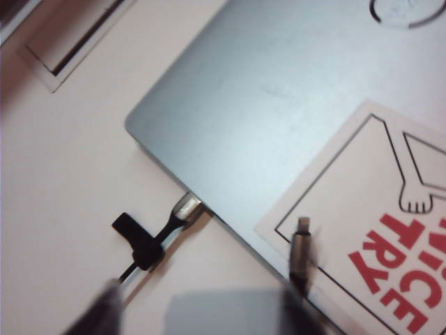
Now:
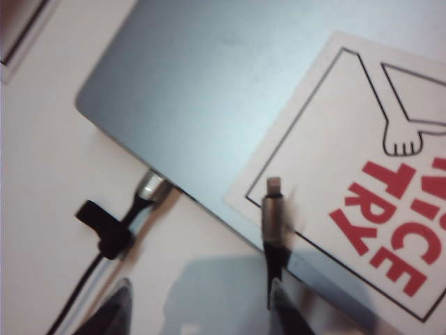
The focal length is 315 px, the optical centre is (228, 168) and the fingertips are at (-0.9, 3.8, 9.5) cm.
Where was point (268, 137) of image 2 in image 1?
[300, 181]
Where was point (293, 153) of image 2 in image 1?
[320, 197]
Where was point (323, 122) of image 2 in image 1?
[349, 174]
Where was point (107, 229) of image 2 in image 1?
[141, 242]
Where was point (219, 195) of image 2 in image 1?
[251, 225]
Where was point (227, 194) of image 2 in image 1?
[258, 225]
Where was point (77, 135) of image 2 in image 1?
[119, 150]
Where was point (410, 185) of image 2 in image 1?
[419, 238]
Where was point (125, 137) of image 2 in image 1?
[168, 160]
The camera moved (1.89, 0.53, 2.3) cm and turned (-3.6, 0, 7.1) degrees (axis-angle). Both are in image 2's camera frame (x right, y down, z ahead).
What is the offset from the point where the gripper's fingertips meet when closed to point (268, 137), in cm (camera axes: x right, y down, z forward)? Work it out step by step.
Same point in image 1: (300, 181)
Lens distortion: small
Corrected for the turn = (300, 181) rotated by (3.6, 0, -7.1) degrees = (300, 152)
Disparity in x = 300 − 268 = 32 px
Pixels from centre = 300 − 228 = 72 px
Depth = (focal length × move right − pixels from centre × move ahead) / disparity = (315 × 1.89 − 72 × 2.3) / 32 = (595.35 − 165.6) / 32 = 429.75 / 32 = 13.4 cm
Right of the camera = (x − centre x) × depth / focal length = (268 − 228) × 13.4 / 315 = 1.7 cm
Down from the camera = (y − centre y) × depth / focal length = (137 − 168) × 13.4 / 315 = -1.3 cm
Offset = (right, down, depth) − fingertips = (1.7, -1.3, 13.4) − (-0.9, 3.8, 9.5) = (2.6, -5.1, 3.9) cm
Between the fingers? no
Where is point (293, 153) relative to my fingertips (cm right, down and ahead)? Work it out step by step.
Same point in image 1: (320, 197)
Lens distortion: small
Corrected for the turn = (320, 197) rotated by (3.6, 0, -7.1) degrees = (321, 166)
Disparity in x = 321 − 293 = 28 px
Pixels from centre = 321 − 228 = 93 px
Depth = (focal length × move right − pixels from centre × move ahead) / disparity = (315 × 1.89 − 93 × 2.3) / 28 = (595.35 − 213.9) / 28 = 381.45 / 28 = 13.6 cm
Right of the camera = (x − centre x) × depth / focal length = (293 − 228) × 13.6 / 315 = 2.8 cm
Down from the camera = (y − centre y) × depth / focal length = (153 − 168) × 13.6 / 315 = -0.6 cm
Offset = (right, down, depth) − fingertips = (2.8, -0.6, 13.6) − (-0.9, 3.8, 9.5) = (3.7, -4.4, 4.1) cm
Between the fingers? no
